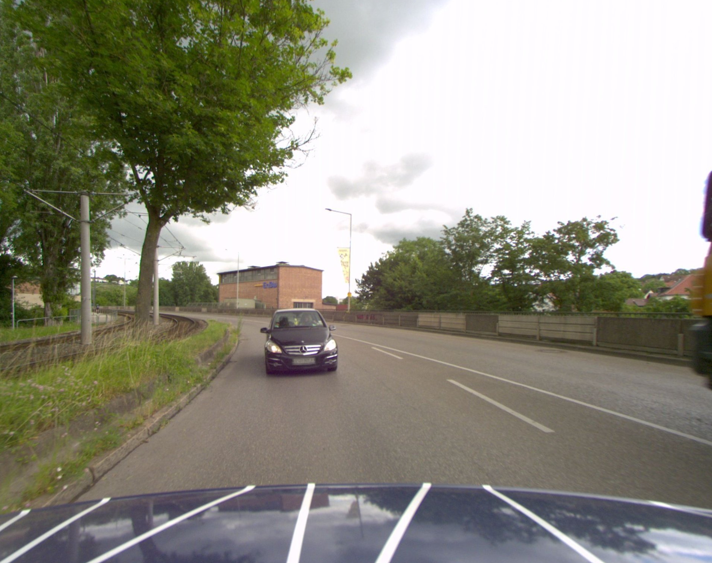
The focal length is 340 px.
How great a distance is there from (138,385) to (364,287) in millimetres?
39574

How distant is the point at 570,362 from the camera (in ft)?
32.3

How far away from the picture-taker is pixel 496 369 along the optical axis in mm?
8900

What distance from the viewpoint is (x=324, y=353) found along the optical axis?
8.07 m

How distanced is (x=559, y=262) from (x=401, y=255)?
2508 cm

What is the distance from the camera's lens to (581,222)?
22.5 m

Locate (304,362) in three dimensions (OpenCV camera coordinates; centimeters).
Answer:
(-121, 186, 764)

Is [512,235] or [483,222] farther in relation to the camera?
[483,222]

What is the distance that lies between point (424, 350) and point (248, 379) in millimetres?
7125

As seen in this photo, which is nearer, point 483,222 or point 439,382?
point 439,382

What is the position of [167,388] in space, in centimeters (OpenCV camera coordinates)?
(-337, 189, 560)

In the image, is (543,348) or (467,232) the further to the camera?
(467,232)

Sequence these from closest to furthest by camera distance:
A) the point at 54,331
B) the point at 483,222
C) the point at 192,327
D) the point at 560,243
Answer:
the point at 54,331, the point at 560,243, the point at 192,327, the point at 483,222

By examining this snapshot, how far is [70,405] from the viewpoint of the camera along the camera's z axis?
3174 millimetres

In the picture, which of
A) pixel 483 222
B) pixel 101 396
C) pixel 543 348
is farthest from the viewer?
pixel 483 222

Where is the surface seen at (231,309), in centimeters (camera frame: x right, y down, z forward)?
(-2017, 441, 5302)

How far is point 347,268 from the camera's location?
33.4 metres

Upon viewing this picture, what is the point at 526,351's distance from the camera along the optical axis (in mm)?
12087

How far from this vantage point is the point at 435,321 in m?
19.6

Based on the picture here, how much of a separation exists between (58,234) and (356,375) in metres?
29.3

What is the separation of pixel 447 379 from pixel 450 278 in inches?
901

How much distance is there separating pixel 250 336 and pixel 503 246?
18863 millimetres

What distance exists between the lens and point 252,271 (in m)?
67.1
